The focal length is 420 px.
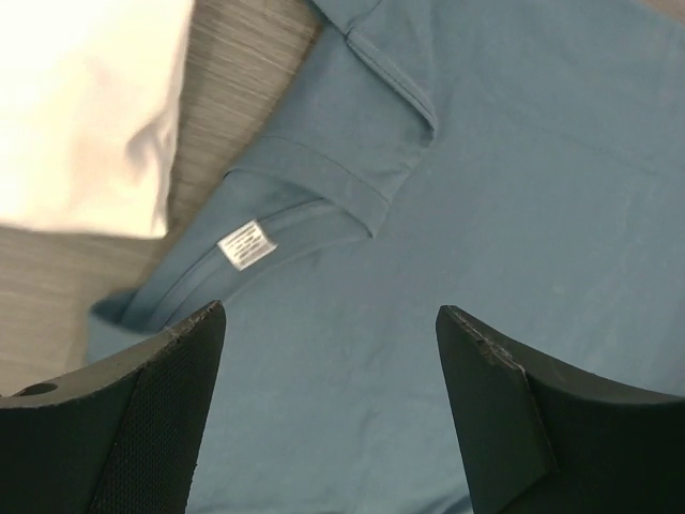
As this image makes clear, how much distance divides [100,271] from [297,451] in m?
0.181

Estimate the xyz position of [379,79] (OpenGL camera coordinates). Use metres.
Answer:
(0.025, 0.123, -0.287)

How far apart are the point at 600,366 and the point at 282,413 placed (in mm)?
311

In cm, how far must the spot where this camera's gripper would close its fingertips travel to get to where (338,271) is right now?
14.7

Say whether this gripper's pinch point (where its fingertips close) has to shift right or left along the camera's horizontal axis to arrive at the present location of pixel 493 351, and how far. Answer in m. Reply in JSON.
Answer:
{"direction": "right", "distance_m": 0.038}

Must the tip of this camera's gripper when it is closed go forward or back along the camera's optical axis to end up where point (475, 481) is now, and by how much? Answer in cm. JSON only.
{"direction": "back", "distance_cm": 4.0}

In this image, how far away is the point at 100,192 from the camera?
21.6 cm

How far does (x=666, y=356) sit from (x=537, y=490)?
18.51 inches

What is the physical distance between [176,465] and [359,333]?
0.700 feet

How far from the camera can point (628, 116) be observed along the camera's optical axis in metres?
0.370

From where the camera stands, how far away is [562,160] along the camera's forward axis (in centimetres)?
35.1

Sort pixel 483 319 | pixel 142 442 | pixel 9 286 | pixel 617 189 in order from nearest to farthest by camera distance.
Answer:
pixel 142 442 < pixel 9 286 < pixel 483 319 < pixel 617 189

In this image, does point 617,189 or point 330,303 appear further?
point 617,189

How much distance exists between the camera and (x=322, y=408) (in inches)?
12.06

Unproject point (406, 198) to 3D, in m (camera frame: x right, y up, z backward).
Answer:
(0.046, 0.044, -0.306)

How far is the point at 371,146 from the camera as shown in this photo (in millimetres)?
291

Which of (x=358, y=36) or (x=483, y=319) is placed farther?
(x=483, y=319)

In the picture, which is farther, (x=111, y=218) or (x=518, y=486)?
(x=111, y=218)

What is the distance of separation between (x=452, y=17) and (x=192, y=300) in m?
0.266

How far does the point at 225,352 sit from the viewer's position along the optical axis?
0.276 meters

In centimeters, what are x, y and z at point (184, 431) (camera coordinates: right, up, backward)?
(-4.1, -4.4, -10.7)

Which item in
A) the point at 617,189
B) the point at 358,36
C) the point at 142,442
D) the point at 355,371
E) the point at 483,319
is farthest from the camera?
the point at 617,189

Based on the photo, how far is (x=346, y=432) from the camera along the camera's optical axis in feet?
1.035

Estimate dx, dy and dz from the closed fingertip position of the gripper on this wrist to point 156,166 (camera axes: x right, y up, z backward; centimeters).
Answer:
(-9.7, 6.8, -7.6)

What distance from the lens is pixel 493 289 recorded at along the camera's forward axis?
1.130ft

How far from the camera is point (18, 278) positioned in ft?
0.759

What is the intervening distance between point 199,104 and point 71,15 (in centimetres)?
7.2
